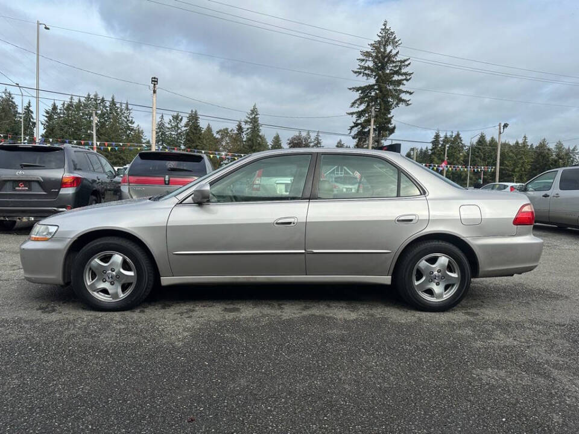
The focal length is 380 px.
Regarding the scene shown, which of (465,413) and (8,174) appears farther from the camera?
(8,174)

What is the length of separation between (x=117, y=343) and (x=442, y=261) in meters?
2.85

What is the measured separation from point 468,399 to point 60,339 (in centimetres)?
286

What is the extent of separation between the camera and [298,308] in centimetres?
369

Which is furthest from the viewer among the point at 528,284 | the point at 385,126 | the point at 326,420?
the point at 385,126

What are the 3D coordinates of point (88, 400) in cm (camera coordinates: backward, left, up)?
(-214, 112, -103)

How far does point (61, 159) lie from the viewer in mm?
7184

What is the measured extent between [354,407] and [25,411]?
1.75 meters

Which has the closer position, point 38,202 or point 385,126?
point 38,202

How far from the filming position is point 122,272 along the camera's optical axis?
348 centimetres

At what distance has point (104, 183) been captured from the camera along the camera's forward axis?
337 inches

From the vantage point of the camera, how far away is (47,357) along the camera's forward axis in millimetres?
2623

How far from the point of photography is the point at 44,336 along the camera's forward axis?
9.69ft

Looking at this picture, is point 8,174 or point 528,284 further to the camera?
point 8,174

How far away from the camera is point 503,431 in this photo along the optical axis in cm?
193

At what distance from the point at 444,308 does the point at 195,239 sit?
7.90 feet

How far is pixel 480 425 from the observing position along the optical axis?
1.98 meters

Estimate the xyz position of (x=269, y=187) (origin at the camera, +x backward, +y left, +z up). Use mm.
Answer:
(-3660, 193, 279)

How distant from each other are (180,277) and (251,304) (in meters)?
0.74

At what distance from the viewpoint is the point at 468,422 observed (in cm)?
200

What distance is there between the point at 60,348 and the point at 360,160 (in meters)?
2.98

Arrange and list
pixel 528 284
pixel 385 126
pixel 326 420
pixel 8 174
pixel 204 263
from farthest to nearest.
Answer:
pixel 385 126, pixel 8 174, pixel 528 284, pixel 204 263, pixel 326 420

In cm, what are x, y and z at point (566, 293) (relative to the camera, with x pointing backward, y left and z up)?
(-442, -319, -88)
